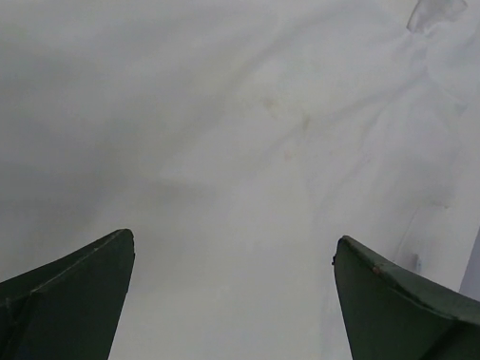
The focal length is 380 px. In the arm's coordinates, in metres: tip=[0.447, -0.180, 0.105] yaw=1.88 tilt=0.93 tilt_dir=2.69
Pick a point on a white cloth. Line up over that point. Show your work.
White cloth: at (243, 115)
Spot straight below the gripper: (133, 198)
Gap right in the picture ~ 0.080 m
Gap up in the picture ~ 0.044 m
Picture right, in the arm's axes = (cos(yaw), sin(yaw)) = (cos(1.88), sin(1.88)) = (-0.304, 0.953)
Picture up, in the arm's axes = (-sin(yaw), cos(yaw)) = (-0.953, -0.304)
Move = gap right * picture right + gap up * picture up = 0.080 * (-0.304, 0.953) + 0.044 * (-0.953, -0.304) = (-0.066, 0.063) m
Target = tip + move = (0.447, -0.180) + (-0.066, 0.063) = (0.381, -0.117) m
Length of the move = sqrt((-0.066)**2 + 0.063**2) = 0.091 m
Lined up before moving (within 0.02 m)? 0.091 >= 0.02, so no
